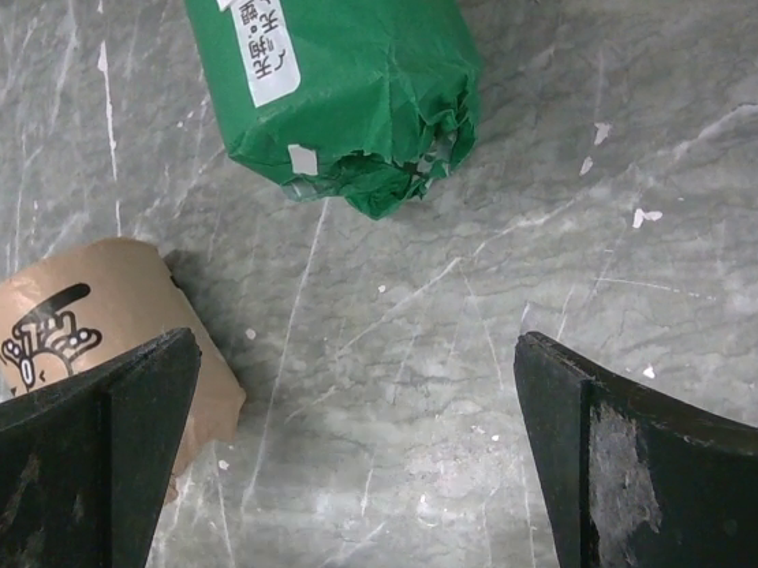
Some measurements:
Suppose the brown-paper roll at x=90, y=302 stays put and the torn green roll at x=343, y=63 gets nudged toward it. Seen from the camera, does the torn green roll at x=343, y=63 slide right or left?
left
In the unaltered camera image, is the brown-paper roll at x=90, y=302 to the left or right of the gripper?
left
